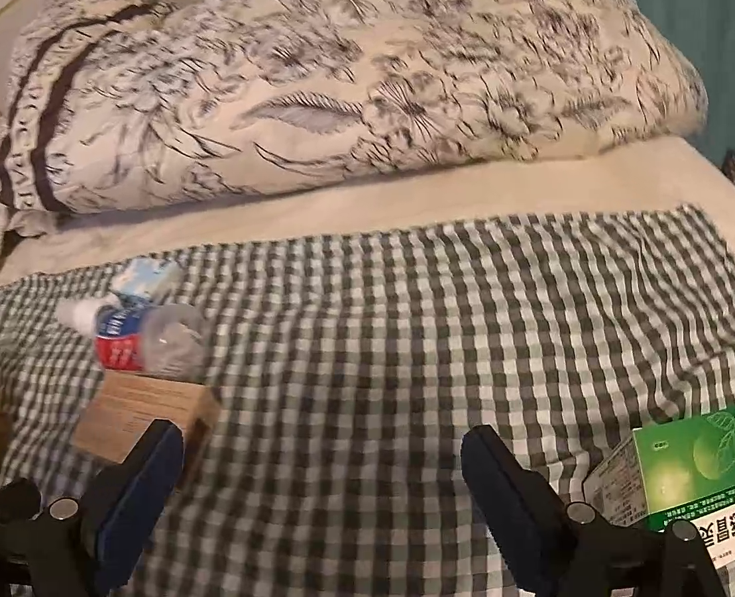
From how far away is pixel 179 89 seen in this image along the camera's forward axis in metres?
0.385

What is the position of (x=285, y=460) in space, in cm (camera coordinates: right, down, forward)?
(-5.1, 10.5, 24.6)

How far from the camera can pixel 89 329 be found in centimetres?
32.5

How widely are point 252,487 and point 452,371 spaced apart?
0.155m

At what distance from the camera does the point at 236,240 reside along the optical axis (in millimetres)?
424

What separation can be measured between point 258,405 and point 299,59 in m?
0.358

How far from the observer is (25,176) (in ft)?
1.273

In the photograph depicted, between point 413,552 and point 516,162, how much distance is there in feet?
1.401

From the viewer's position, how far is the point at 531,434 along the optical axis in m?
0.231

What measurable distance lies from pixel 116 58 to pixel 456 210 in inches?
18.46

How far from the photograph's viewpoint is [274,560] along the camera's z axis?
0.647 ft

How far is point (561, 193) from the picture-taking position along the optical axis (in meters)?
0.403

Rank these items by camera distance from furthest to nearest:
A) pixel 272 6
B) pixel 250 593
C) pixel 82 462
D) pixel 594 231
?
pixel 272 6, pixel 594 231, pixel 82 462, pixel 250 593

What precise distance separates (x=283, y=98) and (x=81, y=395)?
0.355 m

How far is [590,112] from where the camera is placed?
405mm

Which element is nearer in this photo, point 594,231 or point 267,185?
point 594,231

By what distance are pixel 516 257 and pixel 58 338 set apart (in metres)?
0.468

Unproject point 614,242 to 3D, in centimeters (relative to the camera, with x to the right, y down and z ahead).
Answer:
(22.2, -5.1, 31.5)

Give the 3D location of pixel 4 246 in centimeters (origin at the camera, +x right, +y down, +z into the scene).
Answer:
(-66.9, -10.9, 53.5)

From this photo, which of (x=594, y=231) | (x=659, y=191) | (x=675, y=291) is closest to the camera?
(x=675, y=291)

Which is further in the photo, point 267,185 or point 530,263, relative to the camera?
point 267,185

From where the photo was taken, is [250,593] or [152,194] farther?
[152,194]

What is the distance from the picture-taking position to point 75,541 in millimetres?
53
